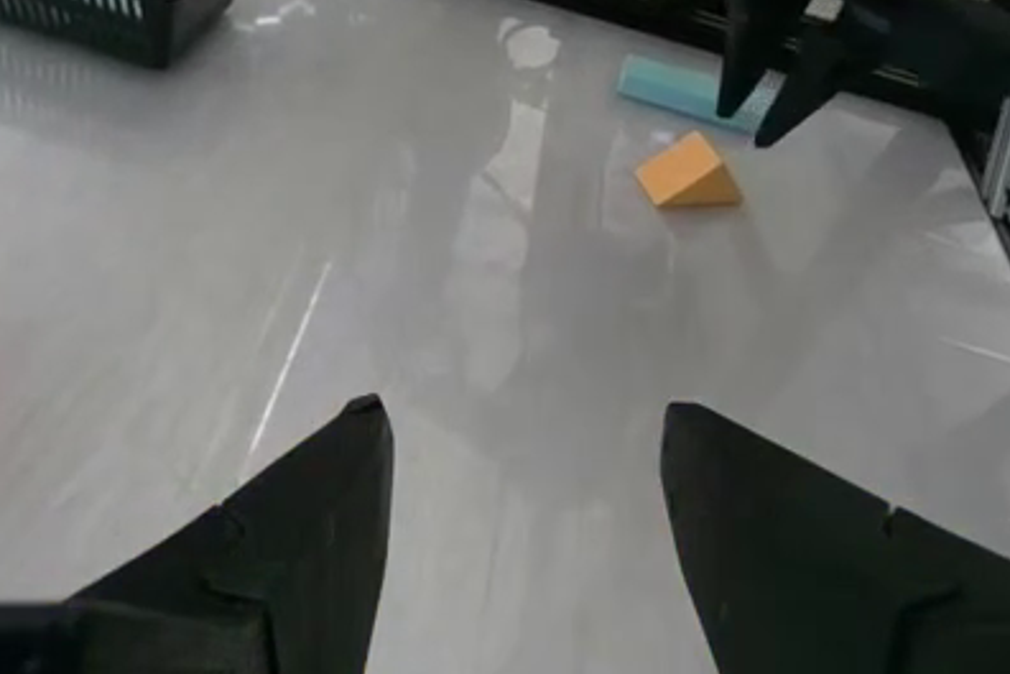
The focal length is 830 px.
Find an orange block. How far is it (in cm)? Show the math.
Position in the image: (684, 177)
Opposite edges: (655, 203), (723, 162)
Span in the image = sqrt((723 - 655)^2 + (203 - 162)^2) = 79 px
Physical span: about 4.2 cm
Distance from the camera = focal length * physical span / span in the image = 830 * 4.2 / 79 = 44.1 cm
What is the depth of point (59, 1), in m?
0.41
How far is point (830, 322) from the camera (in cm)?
40.7
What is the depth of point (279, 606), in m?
0.06
